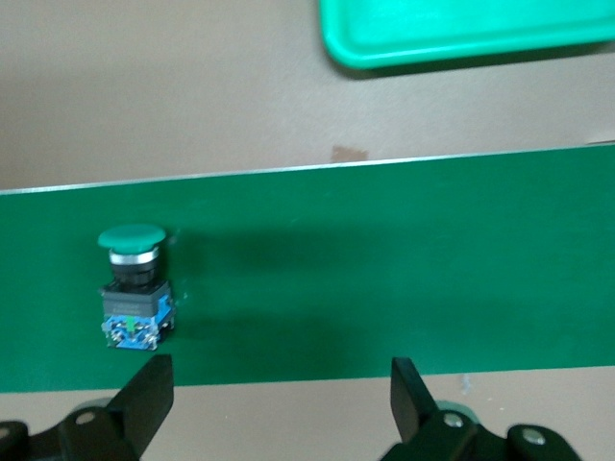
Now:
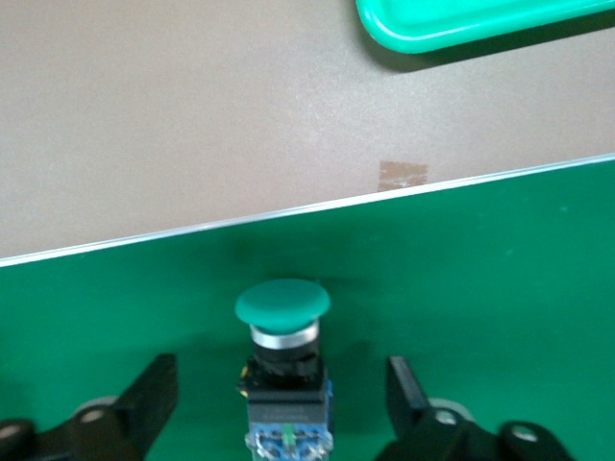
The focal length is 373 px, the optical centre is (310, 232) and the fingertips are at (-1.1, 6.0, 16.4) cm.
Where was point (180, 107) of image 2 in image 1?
[185, 89]
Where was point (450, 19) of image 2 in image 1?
[392, 45]
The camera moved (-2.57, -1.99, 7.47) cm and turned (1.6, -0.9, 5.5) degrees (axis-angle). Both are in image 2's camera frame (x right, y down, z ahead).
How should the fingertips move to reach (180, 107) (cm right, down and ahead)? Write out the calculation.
Same point in image 1: (185, 89)
Lens distortion: small
Corrected for the turn = (185, 89) rotated by (-1.6, 0.9, -5.5) degrees = (180, 114)
Disparity in y = 114 - 107 = 7 px, too small to triangulate
Depth ≈ 23.0 cm
Right of the camera = (x - centre x) · depth / focal length = (180 - 310) · 23.0 / 373 = -8.0 cm
Down from the camera = (y - centre y) · depth / focal length = (107 - 232) · 23.0 / 373 = -7.7 cm
From the fingertips = (right, down, depth) - fingertips = (-8.0, -7.7, 23.0) - (-1.1, 6.0, 16.4) = (-6.9, -13.7, 6.6) cm
Between the fingers? no
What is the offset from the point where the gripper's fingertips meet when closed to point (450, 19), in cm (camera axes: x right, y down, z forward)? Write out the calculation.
Same point in image 1: (392, 45)
Lens distortion: small
Corrected for the turn = (392, 45) rotated by (-1.6, 0.9, -5.5) degrees = (379, 50)
Disparity in x = 379 - 450 = -71 px
Pixels from centre = 379 - 310 = 69 px
Depth = (focal length · move right - pixels from centre · move ahead) / disparity = (373 · (-2.57) - 69 · 7.47) / (-71) = (-958.61 - 515.43) / (-71) = -1474.04 / (-71) = 20.8 cm
Right of the camera ≈ 7.9 cm
Down from the camera ≈ -12.0 cm
From the fingertips = (right, down, depth) - fingertips = (7.9, -12.0, 20.8) - (-1.1, 6.0, 16.4) = (9.0, -18.0, 4.4) cm
Between the fingers? no
